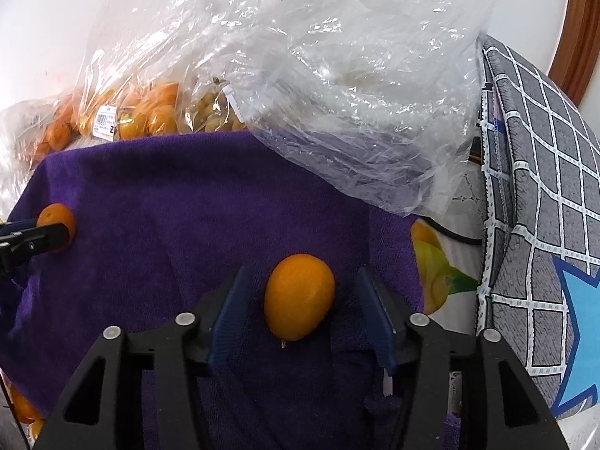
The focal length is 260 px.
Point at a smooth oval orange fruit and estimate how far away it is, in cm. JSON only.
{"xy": [300, 286], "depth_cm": 10.4}
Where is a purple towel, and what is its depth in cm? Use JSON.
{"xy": [170, 214], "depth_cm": 16.2}
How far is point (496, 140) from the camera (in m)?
0.15
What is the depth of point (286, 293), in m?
0.10
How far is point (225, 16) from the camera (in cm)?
18.1
